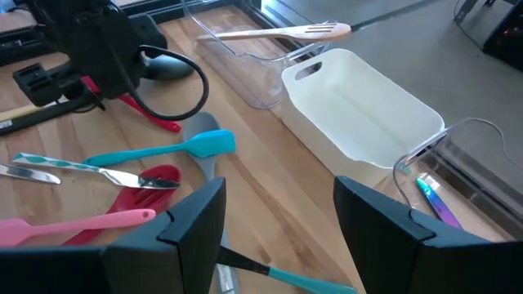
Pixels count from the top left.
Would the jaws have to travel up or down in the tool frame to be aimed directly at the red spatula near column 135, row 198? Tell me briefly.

The gripper should go down.

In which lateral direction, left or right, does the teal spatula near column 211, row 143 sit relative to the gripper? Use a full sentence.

The lateral correction needed for the teal spatula near column 211, row 143 is to the left.

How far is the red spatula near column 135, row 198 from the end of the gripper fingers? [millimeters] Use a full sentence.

The distance separating the red spatula near column 135, row 198 from the fingertips is 269 mm.

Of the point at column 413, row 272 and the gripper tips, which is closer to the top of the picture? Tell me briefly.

The gripper tips are closer to the top edge than the point at column 413, row 272.

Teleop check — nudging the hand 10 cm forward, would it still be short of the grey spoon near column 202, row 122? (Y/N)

Y

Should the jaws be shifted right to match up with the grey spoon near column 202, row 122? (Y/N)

N

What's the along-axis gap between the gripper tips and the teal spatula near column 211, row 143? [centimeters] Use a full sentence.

The axial distance from the jaws to the teal spatula near column 211, row 143 is 23.7 cm.

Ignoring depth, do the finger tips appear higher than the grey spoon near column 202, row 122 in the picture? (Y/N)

N.

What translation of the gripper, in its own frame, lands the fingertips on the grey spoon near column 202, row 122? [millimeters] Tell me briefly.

Move 94 mm left, 50 mm down and 276 mm forward.

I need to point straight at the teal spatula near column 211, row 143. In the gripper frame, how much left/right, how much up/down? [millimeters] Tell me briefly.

You'd move 76 mm left and 67 mm down.

